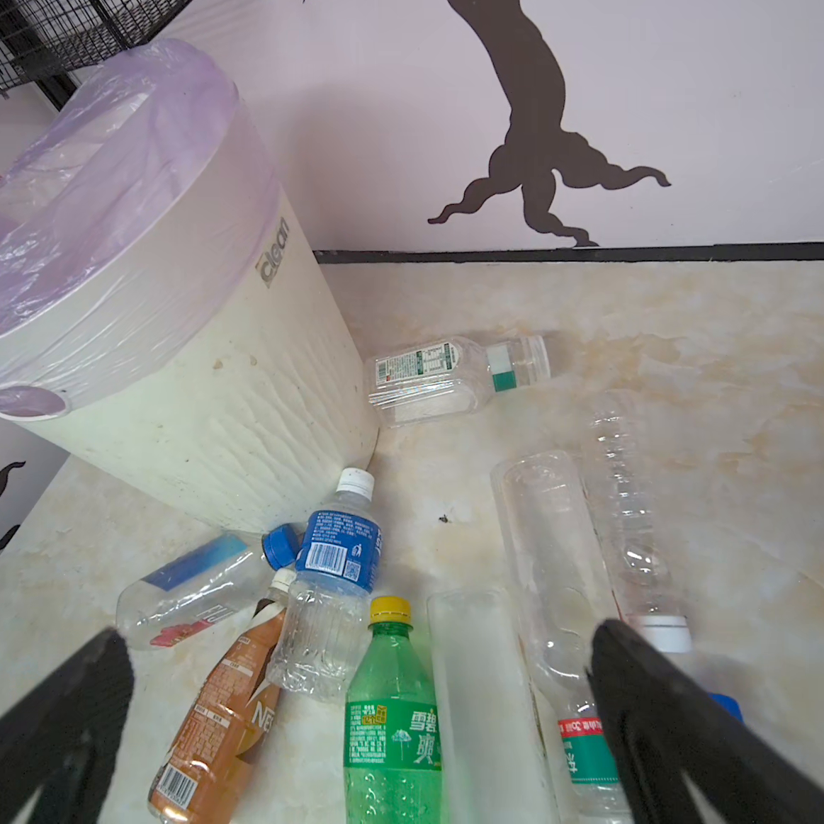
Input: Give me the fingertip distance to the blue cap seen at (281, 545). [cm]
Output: 33.0 centimeters
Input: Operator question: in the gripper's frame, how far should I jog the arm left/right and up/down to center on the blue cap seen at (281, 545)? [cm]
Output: left: 6.2 centimeters and down: 21.5 centimeters
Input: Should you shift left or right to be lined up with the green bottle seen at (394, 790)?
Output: right
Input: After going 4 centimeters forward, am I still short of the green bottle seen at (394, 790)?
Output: yes
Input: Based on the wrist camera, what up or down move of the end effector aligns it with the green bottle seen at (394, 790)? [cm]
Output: down: 23.1 centimeters
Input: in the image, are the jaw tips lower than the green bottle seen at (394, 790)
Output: no
